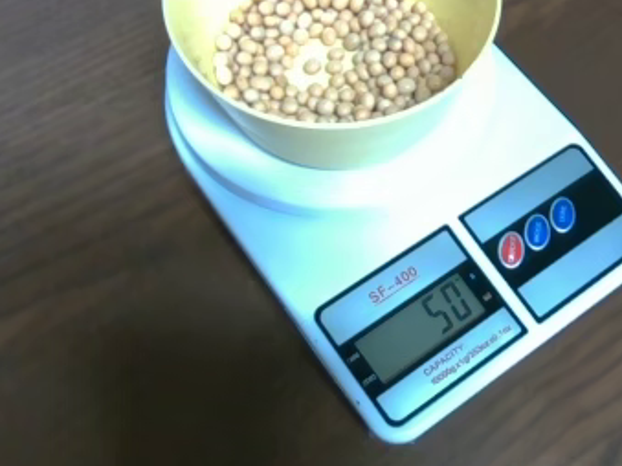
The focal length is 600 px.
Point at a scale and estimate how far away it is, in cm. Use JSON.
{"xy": [439, 254], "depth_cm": 24.5}
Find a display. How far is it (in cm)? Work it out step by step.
Pixel: (444, 310)
Endpoints: (369, 363), (472, 291)
Size in the image = √((472 − 369)² + (363 − 291)²) = 126 px
Actual size ≈ 5.1 cm
Depth = focal length × actual size ÷ size in the image = 600 × 5.1 ÷ 126 = 24.3 cm
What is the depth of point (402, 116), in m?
0.200
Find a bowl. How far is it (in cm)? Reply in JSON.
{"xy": [334, 145], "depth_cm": 21.4}
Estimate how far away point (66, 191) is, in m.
0.270
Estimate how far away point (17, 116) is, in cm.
28.2
